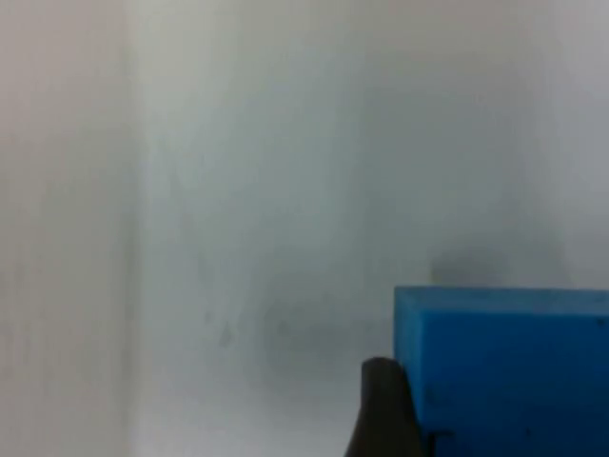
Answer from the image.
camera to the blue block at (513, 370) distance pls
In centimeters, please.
10.1cm
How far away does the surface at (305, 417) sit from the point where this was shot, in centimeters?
16.5cm
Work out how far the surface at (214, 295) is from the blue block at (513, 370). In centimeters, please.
9.1cm
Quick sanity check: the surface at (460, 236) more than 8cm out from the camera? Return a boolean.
true
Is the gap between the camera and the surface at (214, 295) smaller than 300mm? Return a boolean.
true
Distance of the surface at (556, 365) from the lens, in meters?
0.101m
